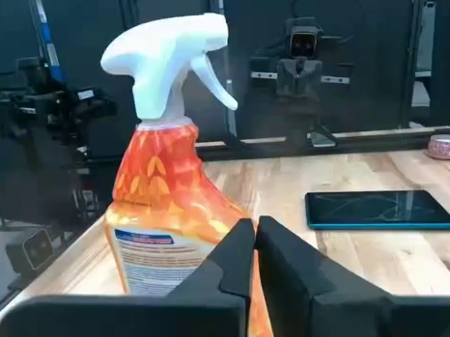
- Is the tool tip left of the bottle @ (171, 215)? Yes or no?
- no
- Is the tool tip left of the phone @ (379, 209)? Yes or no?
- yes
- How far must I push the gripper forward so the fingertips line up with the bottle @ (171, 215)? Give it in centimeters.
- Approx. 7.8 cm.
